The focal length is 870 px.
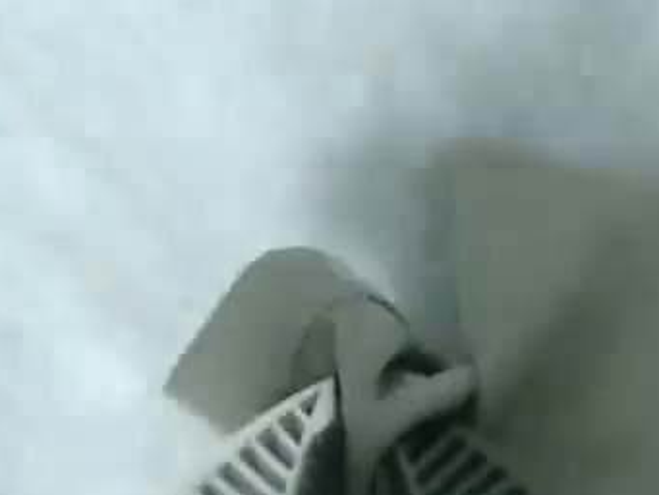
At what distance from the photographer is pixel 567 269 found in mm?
171

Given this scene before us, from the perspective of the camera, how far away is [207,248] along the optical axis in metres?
0.190

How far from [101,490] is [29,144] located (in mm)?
75

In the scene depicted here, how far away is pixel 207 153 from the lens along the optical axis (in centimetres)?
19.0

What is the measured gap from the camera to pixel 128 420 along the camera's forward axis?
19.1cm

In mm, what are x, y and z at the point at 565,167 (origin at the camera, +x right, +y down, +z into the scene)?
(50, -17, 183)

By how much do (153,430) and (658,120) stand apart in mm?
127

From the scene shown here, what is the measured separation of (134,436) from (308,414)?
0.078 meters

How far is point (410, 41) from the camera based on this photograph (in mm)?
187

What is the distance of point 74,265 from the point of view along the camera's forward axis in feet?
0.629

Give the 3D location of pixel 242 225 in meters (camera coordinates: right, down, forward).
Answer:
(-0.018, -0.005, 0.189)

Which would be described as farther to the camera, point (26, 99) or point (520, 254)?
point (26, 99)

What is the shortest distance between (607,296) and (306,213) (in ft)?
0.215

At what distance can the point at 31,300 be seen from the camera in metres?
0.192

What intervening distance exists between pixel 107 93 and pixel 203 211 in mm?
32

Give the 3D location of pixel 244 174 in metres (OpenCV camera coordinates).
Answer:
(-0.018, -0.015, 0.189)

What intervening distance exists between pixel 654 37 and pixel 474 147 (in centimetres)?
4.5

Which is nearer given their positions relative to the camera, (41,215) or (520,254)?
(520,254)

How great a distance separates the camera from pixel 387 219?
0.187 meters

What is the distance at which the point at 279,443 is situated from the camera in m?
0.114
